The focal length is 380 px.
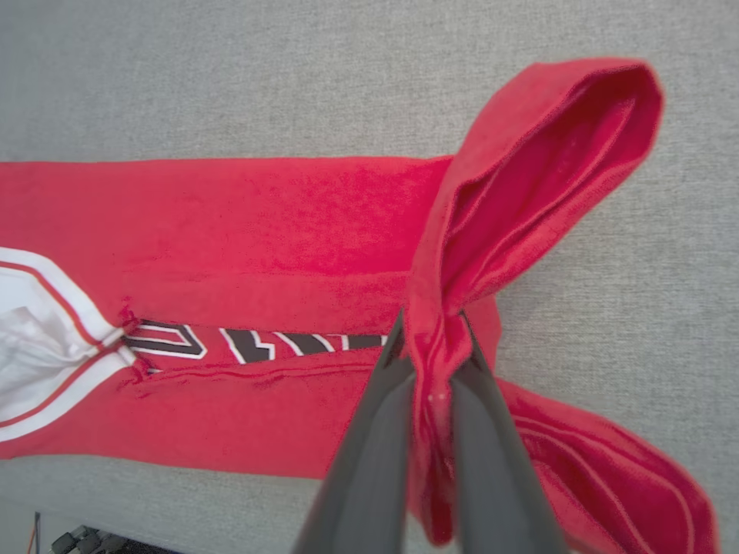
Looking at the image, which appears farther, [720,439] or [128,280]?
[128,280]

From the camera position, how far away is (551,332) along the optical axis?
15.2 centimetres

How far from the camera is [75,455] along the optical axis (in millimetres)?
236

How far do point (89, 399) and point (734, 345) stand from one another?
0.307m

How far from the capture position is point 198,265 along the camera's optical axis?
209 millimetres

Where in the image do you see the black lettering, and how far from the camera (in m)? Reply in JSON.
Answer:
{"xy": [263, 343], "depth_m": 0.191}

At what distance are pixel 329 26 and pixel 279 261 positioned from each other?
0.138 m

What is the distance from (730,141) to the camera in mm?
138

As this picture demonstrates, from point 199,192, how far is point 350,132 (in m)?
0.088

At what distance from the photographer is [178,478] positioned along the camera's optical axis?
20.8 centimetres

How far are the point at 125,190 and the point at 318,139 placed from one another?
4.67 inches

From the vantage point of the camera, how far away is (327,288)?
180 millimetres

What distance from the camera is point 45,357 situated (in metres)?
0.209

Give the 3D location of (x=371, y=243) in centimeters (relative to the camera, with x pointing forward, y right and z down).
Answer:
(17.9, 0.1, -1.6)

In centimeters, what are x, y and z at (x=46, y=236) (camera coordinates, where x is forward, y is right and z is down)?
(24.5, -19.4, -2.4)

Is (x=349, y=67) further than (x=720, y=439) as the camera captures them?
Yes

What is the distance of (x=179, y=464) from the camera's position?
0.204 meters

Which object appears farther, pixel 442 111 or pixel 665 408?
pixel 442 111
